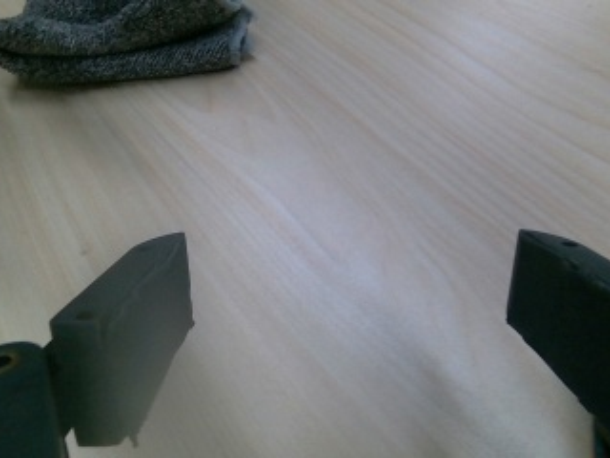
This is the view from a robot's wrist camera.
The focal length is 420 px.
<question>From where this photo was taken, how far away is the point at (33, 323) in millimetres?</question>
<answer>~171 mm</answer>
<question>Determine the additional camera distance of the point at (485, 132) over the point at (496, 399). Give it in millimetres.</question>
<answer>~60 mm</answer>
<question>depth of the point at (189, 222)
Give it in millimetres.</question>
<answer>~189 mm</answer>
